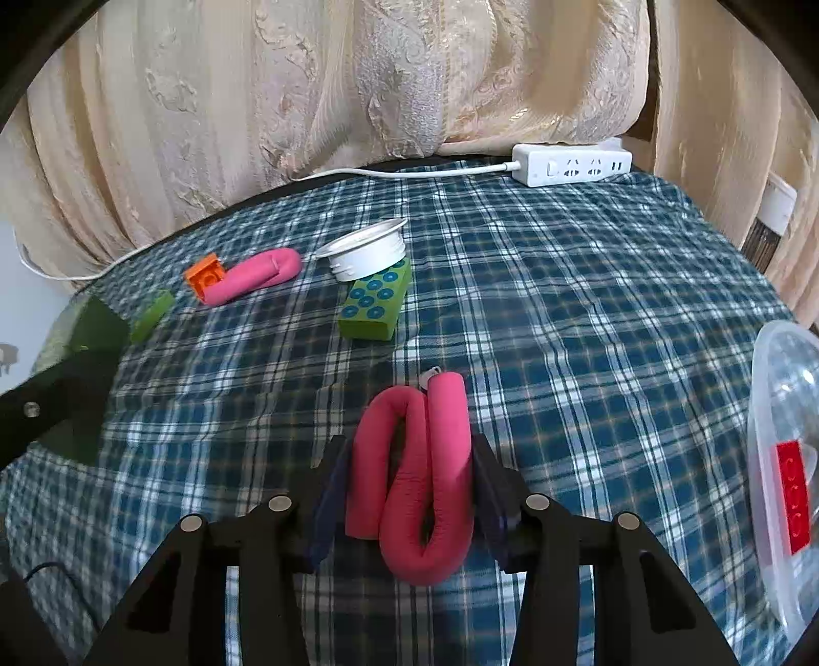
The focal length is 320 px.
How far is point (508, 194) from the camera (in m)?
0.272
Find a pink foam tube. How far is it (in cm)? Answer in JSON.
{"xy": [436, 461], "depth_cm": 10.4}
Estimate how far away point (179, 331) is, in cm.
20.8
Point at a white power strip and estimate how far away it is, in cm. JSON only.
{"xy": [544, 165], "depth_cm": 26.5}
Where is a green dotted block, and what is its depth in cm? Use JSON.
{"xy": [368, 315], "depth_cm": 16.5}
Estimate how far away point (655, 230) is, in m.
0.218
